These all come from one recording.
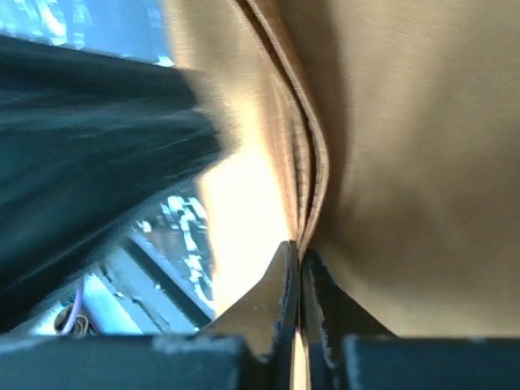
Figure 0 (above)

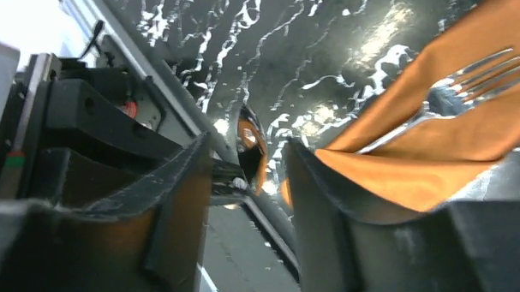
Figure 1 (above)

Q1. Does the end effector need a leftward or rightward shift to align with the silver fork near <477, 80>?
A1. The answer is right.

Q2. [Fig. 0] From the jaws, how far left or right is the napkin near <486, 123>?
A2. I'd say 37 millimeters right.

